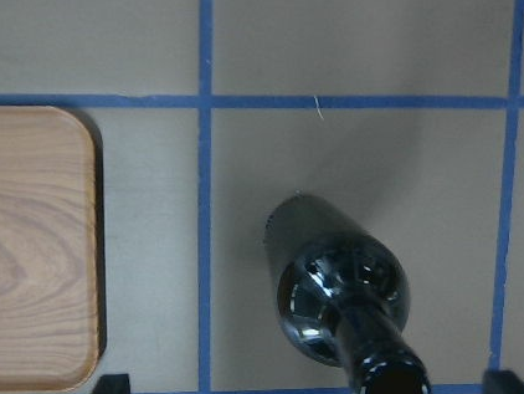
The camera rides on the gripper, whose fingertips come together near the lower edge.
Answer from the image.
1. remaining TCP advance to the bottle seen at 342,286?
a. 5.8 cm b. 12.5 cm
b.
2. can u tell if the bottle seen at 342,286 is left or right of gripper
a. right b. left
a.
